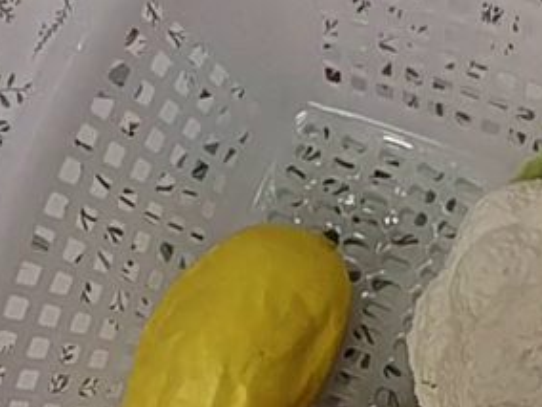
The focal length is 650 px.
distant one of pixel (443, 85), the basket near (468, 10): pixel (443, 85)
pixel (132, 342) behind pixel (39, 327) (depth): 3.8 cm
pixel (313, 50)-pixel (29, 257) closer to camera: pixel (29, 257)
distance from camera to pixel (371, 235): 24.5 cm
distance from camera to pixel (128, 297): 21.5 cm
the basket near (468, 10) to pixel (39, 327) straight line: 15.8 cm
